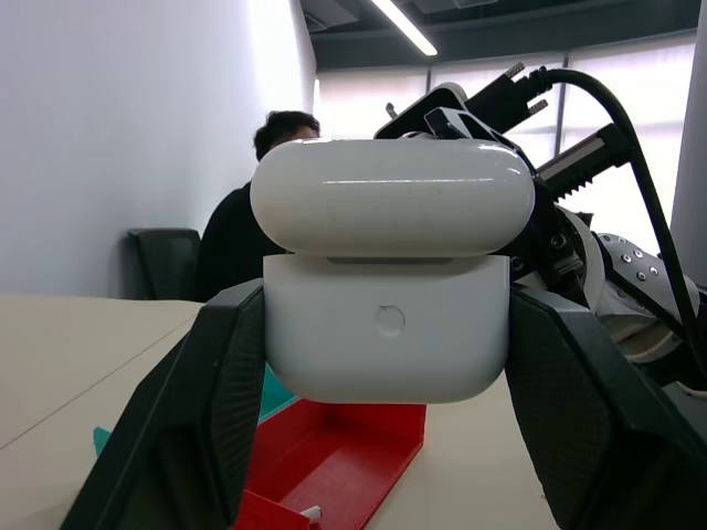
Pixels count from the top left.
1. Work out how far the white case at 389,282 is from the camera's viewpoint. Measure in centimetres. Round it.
Approximately 9 cm.
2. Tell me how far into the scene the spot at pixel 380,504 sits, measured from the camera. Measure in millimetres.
The spot at pixel 380,504 sits about 258 mm away.
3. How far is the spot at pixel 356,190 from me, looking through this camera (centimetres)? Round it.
Depth: 8 cm.
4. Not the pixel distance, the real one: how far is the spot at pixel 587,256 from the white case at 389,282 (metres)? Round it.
They're about 0.13 m apart.
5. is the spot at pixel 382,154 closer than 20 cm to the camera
Yes.
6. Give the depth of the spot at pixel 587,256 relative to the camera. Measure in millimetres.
That's 178 mm.
